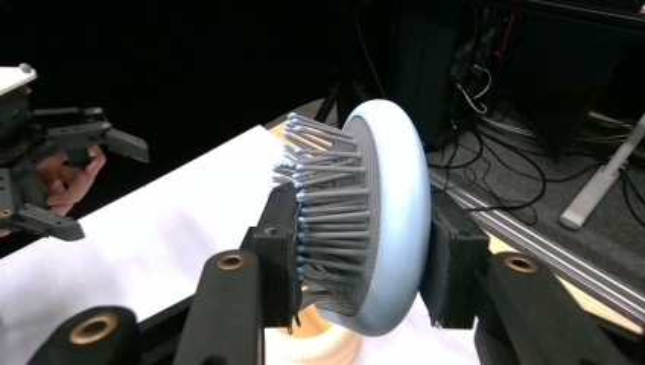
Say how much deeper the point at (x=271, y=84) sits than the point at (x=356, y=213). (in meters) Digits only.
1.30
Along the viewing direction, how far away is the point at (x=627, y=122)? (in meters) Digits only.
1.50
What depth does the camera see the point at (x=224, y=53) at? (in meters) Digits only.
1.19
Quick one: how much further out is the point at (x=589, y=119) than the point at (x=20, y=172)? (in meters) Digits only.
1.35
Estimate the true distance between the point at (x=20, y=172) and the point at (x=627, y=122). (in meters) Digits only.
2.07
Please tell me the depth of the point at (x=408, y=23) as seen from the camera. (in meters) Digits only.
1.29
